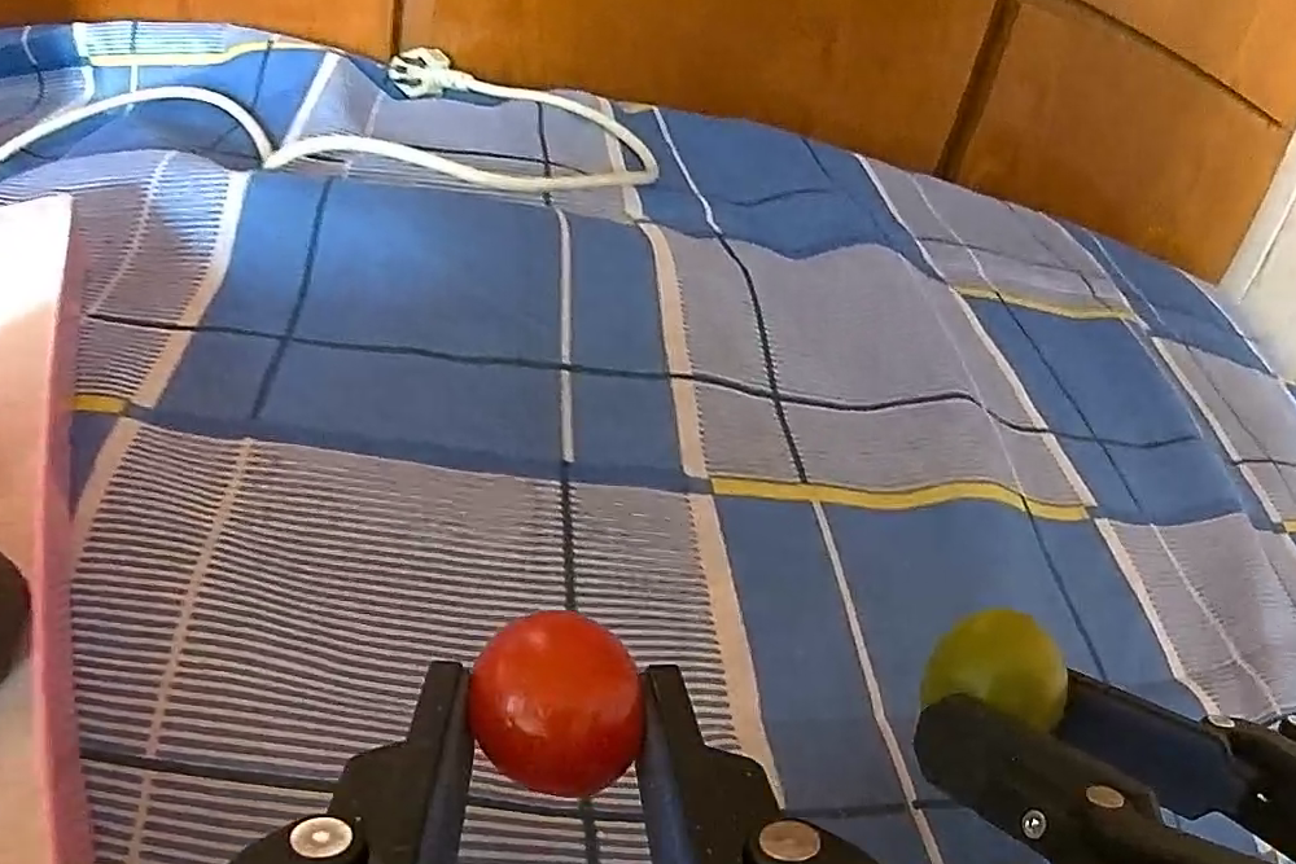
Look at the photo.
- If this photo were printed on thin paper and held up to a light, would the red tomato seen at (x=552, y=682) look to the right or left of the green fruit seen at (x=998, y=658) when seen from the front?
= left
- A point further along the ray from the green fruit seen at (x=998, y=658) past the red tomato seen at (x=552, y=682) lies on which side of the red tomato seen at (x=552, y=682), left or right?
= left
